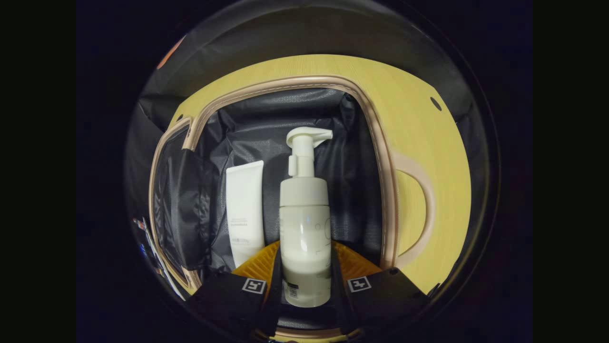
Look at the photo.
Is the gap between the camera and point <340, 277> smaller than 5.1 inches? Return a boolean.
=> True
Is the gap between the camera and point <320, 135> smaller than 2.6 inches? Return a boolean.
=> False
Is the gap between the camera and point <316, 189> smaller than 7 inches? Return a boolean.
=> True
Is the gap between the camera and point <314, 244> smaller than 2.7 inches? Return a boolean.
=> False
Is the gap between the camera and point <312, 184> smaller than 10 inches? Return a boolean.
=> True
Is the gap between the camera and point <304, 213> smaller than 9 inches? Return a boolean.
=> True
